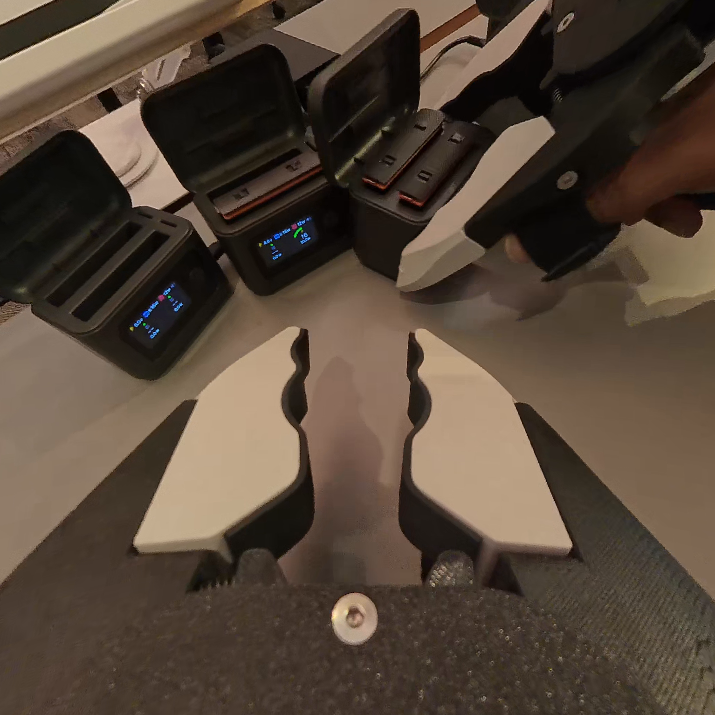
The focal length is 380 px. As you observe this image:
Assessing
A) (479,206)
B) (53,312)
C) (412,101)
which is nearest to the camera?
(479,206)

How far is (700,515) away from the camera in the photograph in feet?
0.456

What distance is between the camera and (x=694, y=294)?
18.3 cm

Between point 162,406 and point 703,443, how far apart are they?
24.6cm

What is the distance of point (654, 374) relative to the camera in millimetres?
168

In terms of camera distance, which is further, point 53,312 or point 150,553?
point 53,312

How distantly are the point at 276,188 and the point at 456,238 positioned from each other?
9.3cm

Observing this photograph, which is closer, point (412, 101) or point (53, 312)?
point (53, 312)

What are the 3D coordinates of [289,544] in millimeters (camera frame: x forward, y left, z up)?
(75, 14, -37)

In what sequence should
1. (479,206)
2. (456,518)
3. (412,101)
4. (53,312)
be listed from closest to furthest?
(456,518)
(479,206)
(53,312)
(412,101)

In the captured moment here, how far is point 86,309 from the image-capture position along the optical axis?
17.4 centimetres

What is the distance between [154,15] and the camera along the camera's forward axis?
0.573 ft

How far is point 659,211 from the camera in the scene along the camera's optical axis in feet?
0.491

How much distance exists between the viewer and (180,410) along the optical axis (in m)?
0.089

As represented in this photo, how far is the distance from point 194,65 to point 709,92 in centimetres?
247.0

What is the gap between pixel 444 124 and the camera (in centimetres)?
18.9

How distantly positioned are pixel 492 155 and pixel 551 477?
4.71 inches

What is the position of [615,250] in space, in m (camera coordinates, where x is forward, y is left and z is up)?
(0.203, -0.140, 0.058)

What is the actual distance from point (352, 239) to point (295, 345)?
0.117 metres

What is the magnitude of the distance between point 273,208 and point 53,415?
161 millimetres

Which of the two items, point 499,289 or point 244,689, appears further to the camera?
point 499,289

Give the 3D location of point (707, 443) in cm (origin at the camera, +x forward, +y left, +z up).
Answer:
(15.1, -14.2, -3.5)

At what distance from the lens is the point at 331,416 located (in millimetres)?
180
